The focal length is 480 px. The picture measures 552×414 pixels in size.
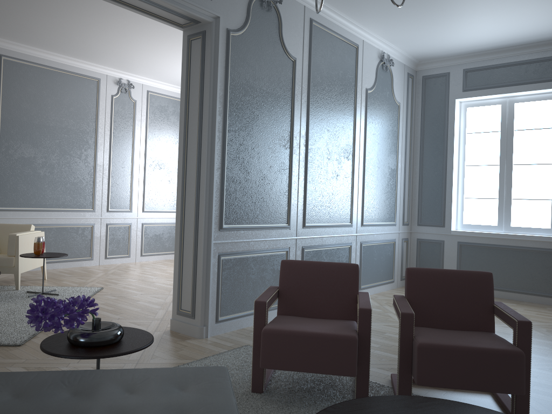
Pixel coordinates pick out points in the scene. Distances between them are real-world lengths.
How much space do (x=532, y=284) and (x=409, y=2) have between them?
125 inches

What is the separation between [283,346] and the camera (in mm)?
2212

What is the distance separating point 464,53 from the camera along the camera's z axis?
548 cm

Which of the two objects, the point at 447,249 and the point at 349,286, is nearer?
the point at 349,286

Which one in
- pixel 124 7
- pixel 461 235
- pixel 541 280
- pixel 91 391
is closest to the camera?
pixel 91 391

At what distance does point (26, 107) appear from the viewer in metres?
5.85

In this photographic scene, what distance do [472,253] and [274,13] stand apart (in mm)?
3489

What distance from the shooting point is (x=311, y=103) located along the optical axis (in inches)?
166

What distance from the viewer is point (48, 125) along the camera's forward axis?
607 cm

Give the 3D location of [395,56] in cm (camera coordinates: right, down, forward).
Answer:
(137, -163, 546)

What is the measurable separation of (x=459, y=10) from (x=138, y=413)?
4.28 meters

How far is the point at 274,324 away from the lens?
2.31 meters

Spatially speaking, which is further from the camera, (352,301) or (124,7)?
(124,7)

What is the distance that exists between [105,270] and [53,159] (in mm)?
1578

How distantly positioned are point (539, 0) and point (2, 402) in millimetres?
4620

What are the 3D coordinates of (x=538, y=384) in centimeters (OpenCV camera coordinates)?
(145, 103, 265)

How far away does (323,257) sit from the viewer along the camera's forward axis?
4.42 m

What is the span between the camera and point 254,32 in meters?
3.63

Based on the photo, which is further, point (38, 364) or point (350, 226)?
point (350, 226)

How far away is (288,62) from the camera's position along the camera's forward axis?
13.0 feet

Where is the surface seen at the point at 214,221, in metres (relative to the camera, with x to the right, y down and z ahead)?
(-0.43, 0.16, 3.35)

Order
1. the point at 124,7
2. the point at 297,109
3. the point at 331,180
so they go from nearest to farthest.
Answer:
the point at 124,7 < the point at 297,109 < the point at 331,180

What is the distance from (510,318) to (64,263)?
559 centimetres
